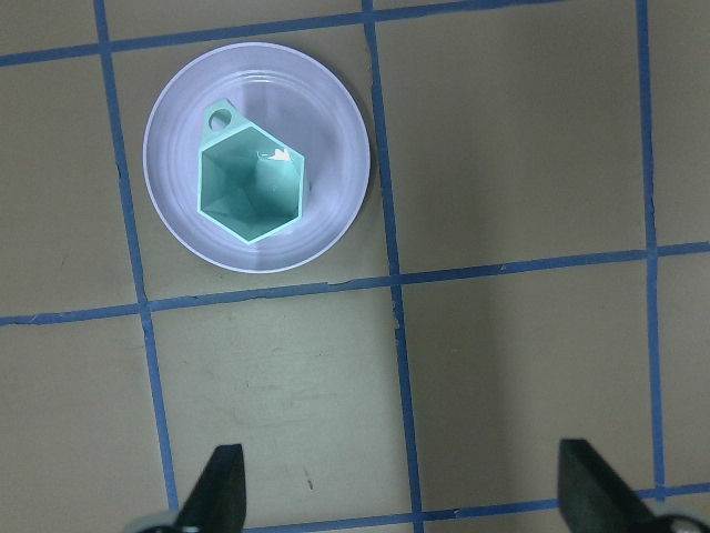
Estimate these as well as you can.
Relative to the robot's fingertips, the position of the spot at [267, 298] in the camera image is higher.
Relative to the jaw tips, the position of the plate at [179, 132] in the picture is higher.
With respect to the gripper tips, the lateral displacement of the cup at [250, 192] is 115 mm left.
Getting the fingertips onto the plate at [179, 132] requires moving 177 mm left, 145 mm up and 323 mm forward.
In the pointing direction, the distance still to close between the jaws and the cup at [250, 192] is 327 mm.
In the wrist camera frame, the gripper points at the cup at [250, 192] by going up.
